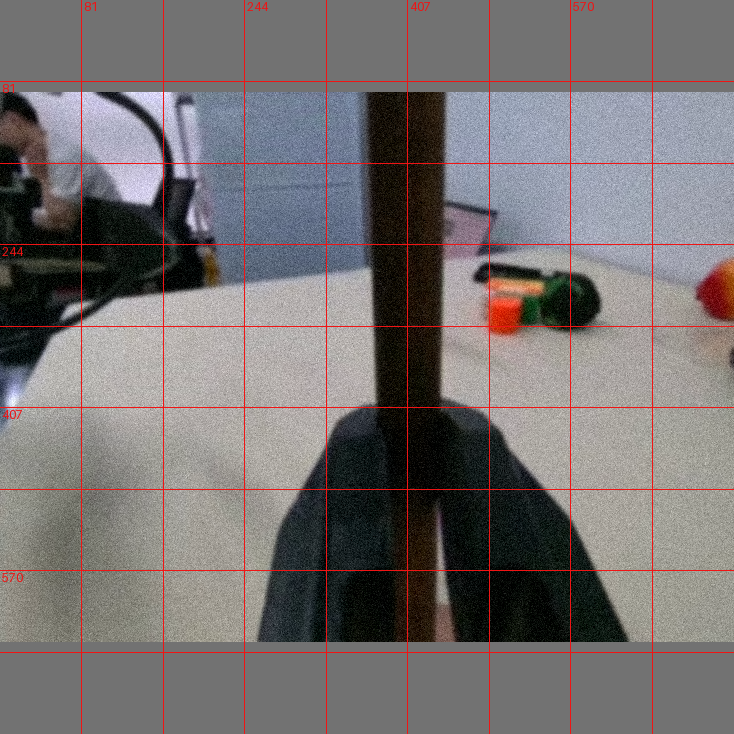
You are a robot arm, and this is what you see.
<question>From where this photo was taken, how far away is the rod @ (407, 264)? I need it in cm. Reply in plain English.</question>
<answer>Somewhere near 7.7 centimeters.</answer>
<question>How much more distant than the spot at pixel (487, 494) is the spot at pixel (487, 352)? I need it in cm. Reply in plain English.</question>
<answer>It's 40.1 centimeters farther away.</answer>
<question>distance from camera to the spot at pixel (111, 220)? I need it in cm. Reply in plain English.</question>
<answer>The spot at pixel (111, 220) sits about 19.0 centimeters away.</answer>
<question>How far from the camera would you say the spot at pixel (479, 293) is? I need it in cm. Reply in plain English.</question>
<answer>I'd estimate 63.7 centimeters.</answer>
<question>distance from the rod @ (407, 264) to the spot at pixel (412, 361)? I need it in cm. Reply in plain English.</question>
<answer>approx 1.6 centimeters</answer>
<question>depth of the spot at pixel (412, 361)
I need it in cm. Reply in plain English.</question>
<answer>Depth: 8.1 centimeters.</answer>
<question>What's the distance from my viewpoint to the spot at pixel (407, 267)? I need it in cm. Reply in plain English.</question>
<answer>7.7 centimeters from the camera.</answer>
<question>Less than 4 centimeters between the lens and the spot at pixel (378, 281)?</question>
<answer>no</answer>
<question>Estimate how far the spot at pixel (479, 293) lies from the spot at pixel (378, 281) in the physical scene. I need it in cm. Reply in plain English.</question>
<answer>58.1 centimeters</answer>
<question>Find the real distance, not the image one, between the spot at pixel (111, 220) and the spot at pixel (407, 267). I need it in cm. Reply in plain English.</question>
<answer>My estimate is 16.1 centimeters.</answer>
